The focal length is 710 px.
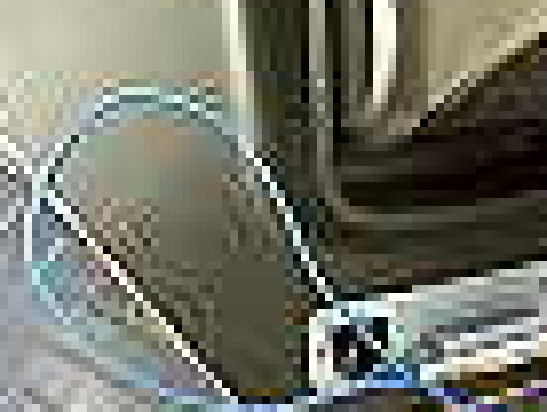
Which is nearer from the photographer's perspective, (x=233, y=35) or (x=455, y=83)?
(x=455, y=83)

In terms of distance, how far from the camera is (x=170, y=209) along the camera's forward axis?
37.7 centimetres

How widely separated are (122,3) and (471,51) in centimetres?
17.9

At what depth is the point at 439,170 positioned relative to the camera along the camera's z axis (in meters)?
0.472

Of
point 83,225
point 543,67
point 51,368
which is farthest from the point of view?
point 51,368

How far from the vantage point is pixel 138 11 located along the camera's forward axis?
0.363 m

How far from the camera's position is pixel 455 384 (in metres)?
0.439

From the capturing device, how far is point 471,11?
27.3 cm

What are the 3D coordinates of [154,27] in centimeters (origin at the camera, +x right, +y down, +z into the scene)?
(-6.0, -9.1, 36.6)

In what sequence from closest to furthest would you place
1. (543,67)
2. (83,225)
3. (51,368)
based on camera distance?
(543,67) → (83,225) → (51,368)

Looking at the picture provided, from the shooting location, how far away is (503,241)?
451 mm

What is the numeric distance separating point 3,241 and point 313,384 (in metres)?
0.380

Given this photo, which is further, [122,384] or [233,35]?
[122,384]

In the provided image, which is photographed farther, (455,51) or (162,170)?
(162,170)

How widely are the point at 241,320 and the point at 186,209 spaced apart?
71 mm

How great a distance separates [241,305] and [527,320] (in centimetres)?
17.7

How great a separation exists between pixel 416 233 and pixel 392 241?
0.055 feet

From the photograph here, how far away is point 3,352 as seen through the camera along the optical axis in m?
0.689

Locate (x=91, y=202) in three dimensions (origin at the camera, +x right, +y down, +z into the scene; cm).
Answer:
(-9.1, -0.2, 36.2)

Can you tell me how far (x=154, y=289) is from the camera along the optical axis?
0.378m

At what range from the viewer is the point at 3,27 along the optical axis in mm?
344

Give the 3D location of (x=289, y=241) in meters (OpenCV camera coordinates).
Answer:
(0.009, 0.020, 0.401)

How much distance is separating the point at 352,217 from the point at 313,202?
0.96 inches
